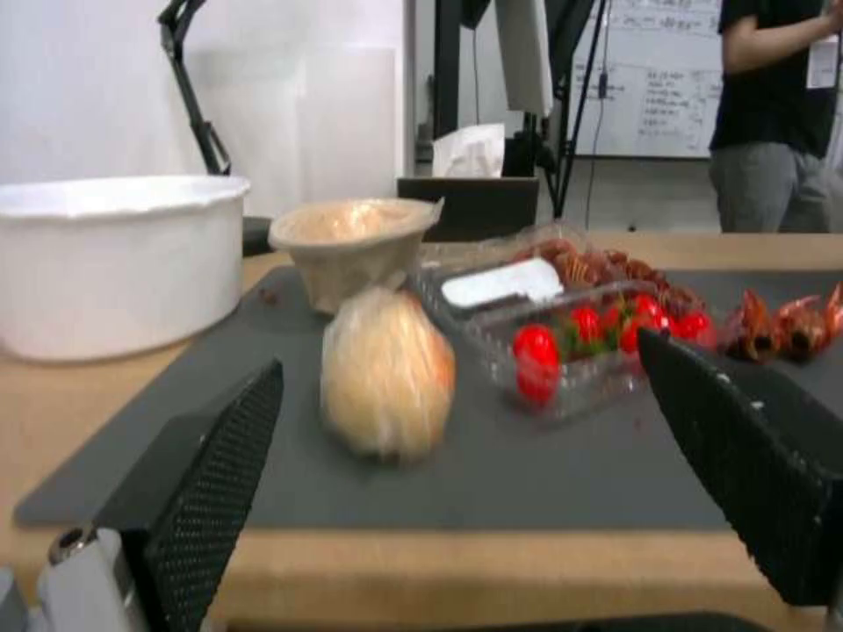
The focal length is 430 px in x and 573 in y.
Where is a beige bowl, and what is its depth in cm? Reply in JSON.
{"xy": [349, 247], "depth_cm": 34.7}
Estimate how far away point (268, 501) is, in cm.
20.7
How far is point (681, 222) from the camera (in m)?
2.746
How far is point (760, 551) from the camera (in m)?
0.077
